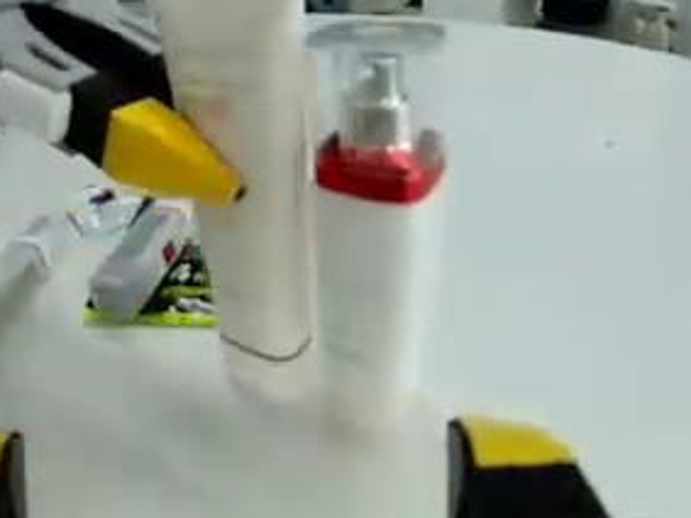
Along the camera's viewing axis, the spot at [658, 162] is 17 inches out.
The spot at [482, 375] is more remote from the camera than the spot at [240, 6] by 4 inches.
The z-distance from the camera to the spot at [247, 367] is 9 inches.
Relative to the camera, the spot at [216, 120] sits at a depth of 6 inches.
